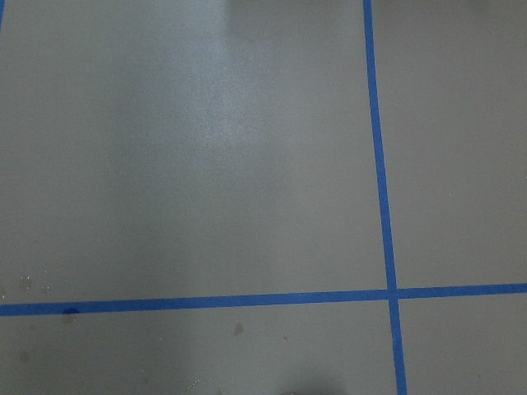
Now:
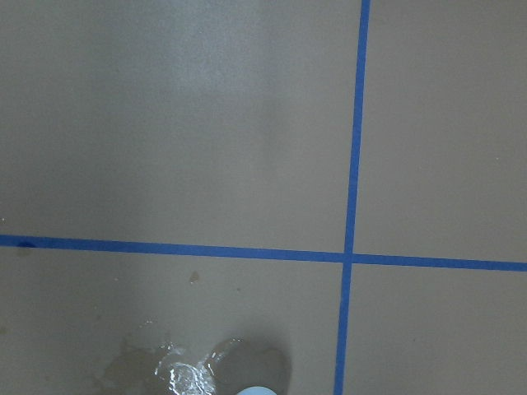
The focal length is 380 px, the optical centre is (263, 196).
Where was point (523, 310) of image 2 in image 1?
out of view
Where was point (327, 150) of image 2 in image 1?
[354, 186]
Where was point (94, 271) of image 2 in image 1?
[137, 332]
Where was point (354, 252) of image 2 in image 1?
[398, 287]
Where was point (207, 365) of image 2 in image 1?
out of view
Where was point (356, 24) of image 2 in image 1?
[363, 67]
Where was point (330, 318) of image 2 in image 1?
[384, 360]
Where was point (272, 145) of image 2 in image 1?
[300, 187]
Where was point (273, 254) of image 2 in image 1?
[316, 297]
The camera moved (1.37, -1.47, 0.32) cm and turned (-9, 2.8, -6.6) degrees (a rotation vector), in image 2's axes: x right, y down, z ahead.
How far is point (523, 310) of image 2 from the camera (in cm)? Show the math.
In image 1: out of view, so can't triangulate
Depth ≈ 43.5 cm
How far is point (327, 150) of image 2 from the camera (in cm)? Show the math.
In image 1: (354, 186)
Lens distortion: small
Without the rotation = (354, 186) rotated by (9, -2.8, 6.6) degrees = (340, 136)
Shift in y = 136 - 150 = -14 px
Pixels from centre = 136 - 196 = -60 px
Depth = (focal length × move down - pixels from centre × move ahead) / shift = (380 × (-1.47) - (-60) × 0.32) / (-14) = (-558.6 - (-19.2)) / (-14) = -539.4 / (-14) = 38.5 cm
